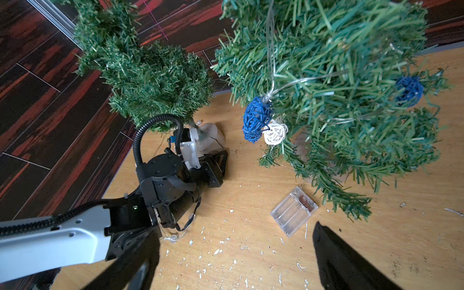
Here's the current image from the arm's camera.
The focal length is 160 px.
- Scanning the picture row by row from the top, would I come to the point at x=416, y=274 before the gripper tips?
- no
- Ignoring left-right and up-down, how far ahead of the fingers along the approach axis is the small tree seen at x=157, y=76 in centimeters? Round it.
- 26 cm
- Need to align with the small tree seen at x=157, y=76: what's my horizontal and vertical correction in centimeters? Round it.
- left by 15 cm and up by 6 cm
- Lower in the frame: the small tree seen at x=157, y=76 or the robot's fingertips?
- the robot's fingertips
